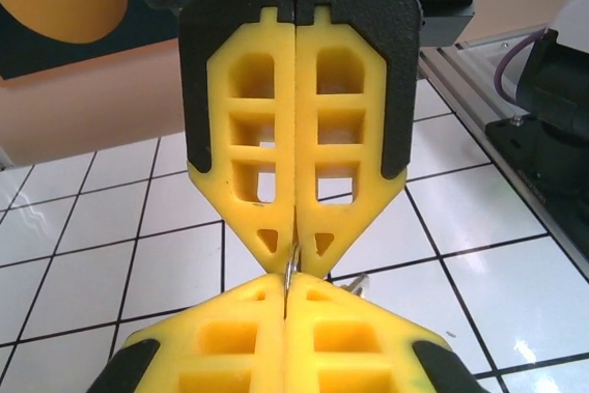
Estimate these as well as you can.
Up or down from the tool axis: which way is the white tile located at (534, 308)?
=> down
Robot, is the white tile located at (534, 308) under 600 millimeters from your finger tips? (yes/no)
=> yes
